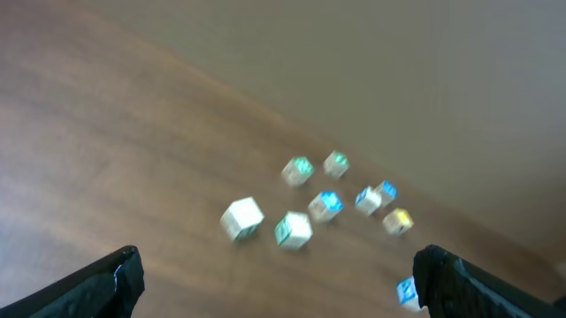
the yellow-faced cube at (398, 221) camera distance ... 48.8 centimetres
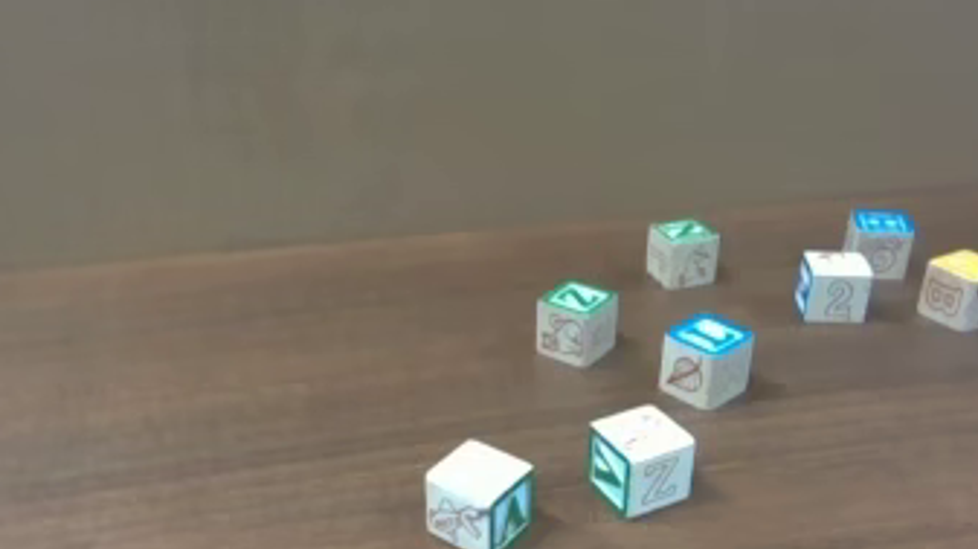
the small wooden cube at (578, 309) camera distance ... 46.1 centimetres
